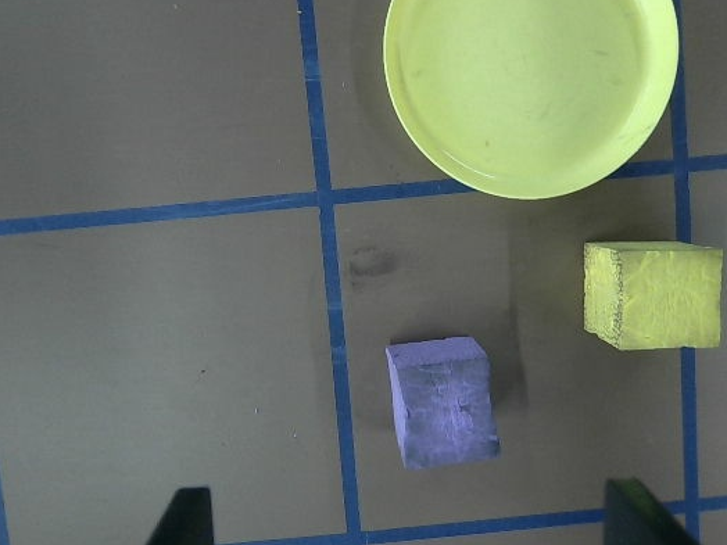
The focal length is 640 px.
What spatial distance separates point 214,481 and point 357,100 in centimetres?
27.6

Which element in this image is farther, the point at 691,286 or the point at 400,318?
the point at 400,318

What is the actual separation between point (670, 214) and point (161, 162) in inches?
13.38

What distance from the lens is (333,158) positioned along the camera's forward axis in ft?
1.376

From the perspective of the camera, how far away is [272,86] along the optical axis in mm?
413

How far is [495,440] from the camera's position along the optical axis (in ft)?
1.263

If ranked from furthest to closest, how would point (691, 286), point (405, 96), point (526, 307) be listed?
point (526, 307) → point (405, 96) → point (691, 286)

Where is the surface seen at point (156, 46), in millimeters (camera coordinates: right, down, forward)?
(-133, -145, 407)

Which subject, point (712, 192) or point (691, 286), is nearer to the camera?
point (691, 286)

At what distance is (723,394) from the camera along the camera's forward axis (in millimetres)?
448

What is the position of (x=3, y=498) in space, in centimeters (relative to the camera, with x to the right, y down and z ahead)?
(-24.8, 15.6, 44.2)

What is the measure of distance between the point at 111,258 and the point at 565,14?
13.23 inches

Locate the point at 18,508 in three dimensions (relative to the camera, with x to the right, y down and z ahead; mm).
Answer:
(-238, 163, 443)

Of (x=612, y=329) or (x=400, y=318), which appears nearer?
(x=612, y=329)

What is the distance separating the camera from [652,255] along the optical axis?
0.374 metres

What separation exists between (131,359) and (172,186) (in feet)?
0.395

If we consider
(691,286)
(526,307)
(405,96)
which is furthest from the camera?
(526,307)

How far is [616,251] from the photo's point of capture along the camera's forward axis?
38.0 cm

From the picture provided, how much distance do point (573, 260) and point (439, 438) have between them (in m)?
0.152

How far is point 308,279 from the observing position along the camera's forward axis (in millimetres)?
429

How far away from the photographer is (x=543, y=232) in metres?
0.430

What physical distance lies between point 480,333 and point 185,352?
200 mm

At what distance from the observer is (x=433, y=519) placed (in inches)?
17.83
